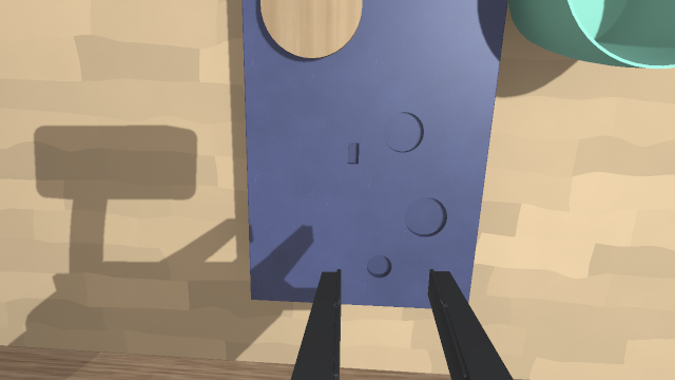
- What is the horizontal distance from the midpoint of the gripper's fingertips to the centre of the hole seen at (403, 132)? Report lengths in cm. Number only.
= 3.1
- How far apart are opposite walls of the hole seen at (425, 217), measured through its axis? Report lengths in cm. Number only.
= 2.3
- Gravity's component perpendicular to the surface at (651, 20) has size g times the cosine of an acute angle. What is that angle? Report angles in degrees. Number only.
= 81
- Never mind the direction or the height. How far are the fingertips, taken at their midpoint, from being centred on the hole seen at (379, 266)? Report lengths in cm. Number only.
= 5.0
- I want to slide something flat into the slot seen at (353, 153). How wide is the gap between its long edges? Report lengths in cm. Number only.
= 0.6
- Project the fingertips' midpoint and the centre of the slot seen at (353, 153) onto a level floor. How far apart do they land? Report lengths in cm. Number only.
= 1.8
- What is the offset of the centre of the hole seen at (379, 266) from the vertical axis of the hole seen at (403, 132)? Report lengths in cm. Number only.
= 7.6
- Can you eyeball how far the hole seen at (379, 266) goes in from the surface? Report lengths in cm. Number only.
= 0.5
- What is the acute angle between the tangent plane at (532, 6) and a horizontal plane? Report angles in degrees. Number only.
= 84
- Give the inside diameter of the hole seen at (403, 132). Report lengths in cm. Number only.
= 2.1
